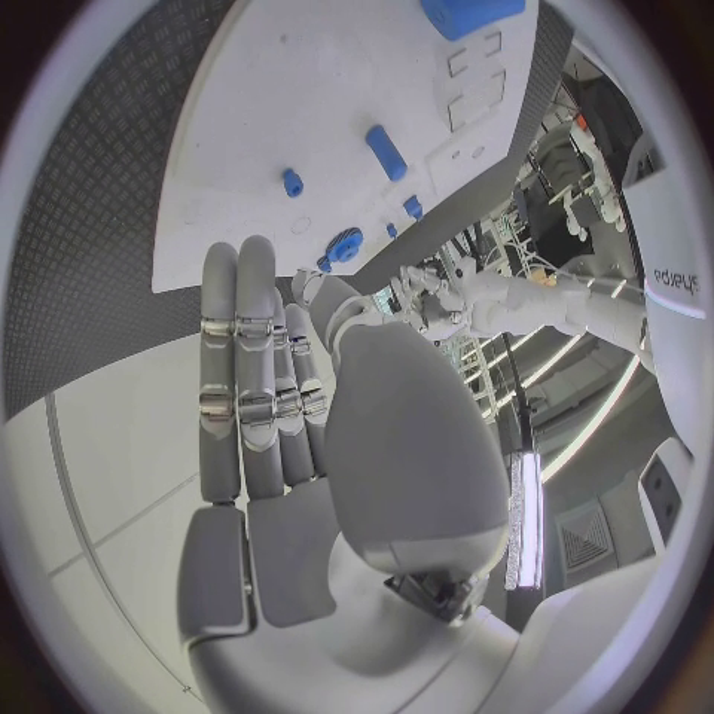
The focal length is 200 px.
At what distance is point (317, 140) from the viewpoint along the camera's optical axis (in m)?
0.12

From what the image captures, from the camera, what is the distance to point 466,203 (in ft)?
1.22

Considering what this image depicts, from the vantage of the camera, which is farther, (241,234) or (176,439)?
(176,439)

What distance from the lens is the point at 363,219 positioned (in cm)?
25.9

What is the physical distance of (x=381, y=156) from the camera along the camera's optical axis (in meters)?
0.13

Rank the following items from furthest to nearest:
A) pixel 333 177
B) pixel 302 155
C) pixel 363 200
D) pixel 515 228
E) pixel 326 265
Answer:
pixel 515 228, pixel 326 265, pixel 363 200, pixel 333 177, pixel 302 155

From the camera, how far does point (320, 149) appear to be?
0.13m

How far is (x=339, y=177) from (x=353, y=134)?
43 millimetres

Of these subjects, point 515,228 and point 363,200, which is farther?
point 515,228

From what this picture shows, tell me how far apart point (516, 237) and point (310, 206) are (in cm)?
339.6

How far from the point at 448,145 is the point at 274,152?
0.642 ft

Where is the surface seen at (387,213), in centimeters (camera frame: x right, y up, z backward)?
(5.5, 17.3, -27.2)

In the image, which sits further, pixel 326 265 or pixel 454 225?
pixel 454 225

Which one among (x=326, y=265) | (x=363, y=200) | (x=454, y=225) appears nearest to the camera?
(x=363, y=200)

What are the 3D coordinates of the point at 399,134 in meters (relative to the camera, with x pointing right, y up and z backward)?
(0.045, 0.167, -0.141)

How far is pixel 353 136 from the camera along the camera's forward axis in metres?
0.13

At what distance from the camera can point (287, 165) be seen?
0.13 meters

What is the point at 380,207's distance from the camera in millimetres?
249

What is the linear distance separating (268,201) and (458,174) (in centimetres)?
28.7

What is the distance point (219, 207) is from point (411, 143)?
0.615 feet

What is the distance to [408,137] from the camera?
147 mm

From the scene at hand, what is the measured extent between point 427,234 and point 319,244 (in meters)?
0.34

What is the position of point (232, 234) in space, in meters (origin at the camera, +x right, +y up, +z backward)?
(-0.113, 0.093, -0.158)
